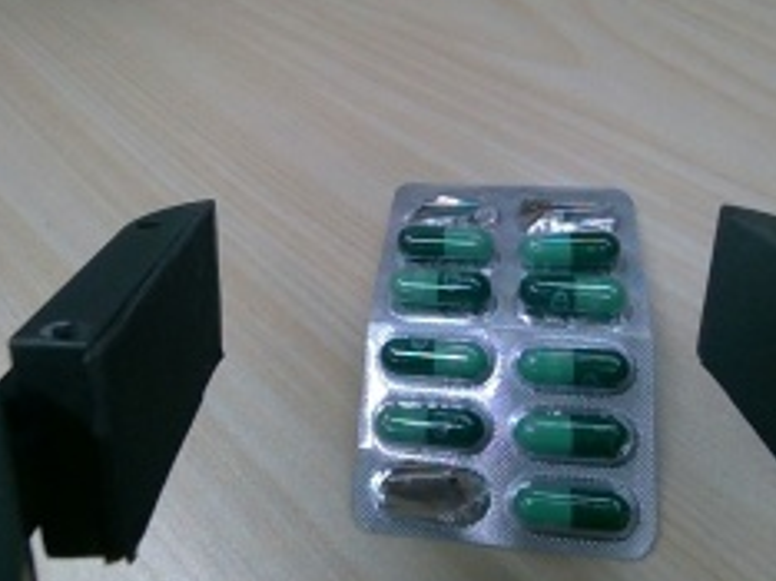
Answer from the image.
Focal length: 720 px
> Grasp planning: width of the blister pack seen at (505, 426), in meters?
0.054 meters
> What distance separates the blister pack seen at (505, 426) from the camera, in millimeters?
134 millimeters
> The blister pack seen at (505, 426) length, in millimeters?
77 millimeters
